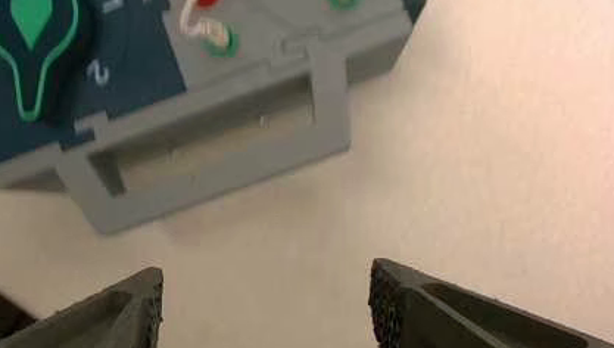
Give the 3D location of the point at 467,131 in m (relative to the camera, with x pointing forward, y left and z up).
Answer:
(0.355, -0.086, 0.023)

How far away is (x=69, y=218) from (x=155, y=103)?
12.4 cm

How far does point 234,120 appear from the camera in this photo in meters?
0.317

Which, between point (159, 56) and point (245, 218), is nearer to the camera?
point (159, 56)

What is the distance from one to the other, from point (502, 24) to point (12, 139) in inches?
10.37

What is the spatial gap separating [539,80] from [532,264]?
0.100 m

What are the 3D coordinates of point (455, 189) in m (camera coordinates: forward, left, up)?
(0.353, -0.079, -0.008)

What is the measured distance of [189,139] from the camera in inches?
12.67

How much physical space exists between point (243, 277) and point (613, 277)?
7.72 inches

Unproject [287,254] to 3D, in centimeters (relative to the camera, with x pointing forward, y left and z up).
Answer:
(35.3, 1.2, -4.5)

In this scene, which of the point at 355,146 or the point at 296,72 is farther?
the point at 355,146

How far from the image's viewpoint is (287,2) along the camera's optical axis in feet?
0.890

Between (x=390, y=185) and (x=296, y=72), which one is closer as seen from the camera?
(x=296, y=72)

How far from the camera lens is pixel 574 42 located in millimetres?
357

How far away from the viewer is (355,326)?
1.149ft

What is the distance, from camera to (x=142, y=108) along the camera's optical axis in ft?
0.891

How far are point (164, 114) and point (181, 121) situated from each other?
0.011 metres

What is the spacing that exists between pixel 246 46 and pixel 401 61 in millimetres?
117

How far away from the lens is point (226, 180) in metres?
0.269

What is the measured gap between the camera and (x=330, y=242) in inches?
13.89

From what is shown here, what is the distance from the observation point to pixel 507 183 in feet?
1.158
